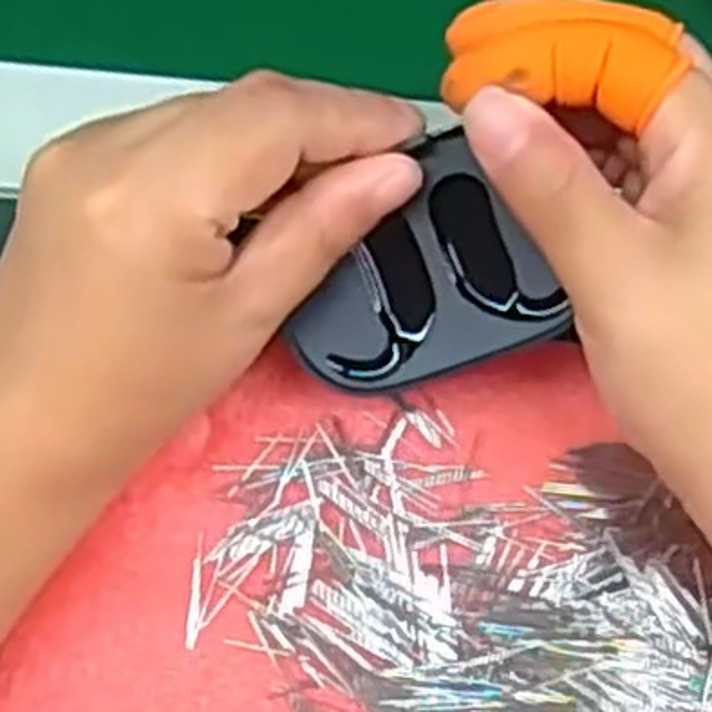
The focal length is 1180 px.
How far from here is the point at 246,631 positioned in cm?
34.3

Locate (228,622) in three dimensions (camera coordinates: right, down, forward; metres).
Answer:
(-0.037, 0.077, 0.343)

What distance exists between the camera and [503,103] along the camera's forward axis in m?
0.290

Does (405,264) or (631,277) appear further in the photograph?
(405,264)

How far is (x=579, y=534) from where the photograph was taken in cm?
34.6

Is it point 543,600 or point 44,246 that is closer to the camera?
point 44,246

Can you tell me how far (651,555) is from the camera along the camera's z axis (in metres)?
0.343

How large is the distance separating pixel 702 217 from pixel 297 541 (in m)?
0.150

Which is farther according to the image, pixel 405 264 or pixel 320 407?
pixel 320 407

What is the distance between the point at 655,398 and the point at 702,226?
0.041 meters

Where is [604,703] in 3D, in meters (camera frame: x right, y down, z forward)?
(0.073, 0.102, 0.333)

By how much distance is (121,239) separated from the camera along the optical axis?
0.279 m

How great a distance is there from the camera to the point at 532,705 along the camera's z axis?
334mm

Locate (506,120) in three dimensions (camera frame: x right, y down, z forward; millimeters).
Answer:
(36, -55, 289)

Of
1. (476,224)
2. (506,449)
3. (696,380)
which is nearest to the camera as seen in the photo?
(696,380)

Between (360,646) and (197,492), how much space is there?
0.215ft

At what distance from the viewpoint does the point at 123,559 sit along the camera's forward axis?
0.349 metres

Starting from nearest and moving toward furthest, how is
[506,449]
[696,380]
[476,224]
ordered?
[696,380] < [476,224] < [506,449]

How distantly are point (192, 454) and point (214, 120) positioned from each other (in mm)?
113

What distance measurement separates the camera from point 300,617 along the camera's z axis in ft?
1.123

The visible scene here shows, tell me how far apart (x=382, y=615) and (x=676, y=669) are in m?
0.089

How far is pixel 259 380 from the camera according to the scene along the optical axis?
1.185 ft

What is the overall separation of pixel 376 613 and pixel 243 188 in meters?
0.130
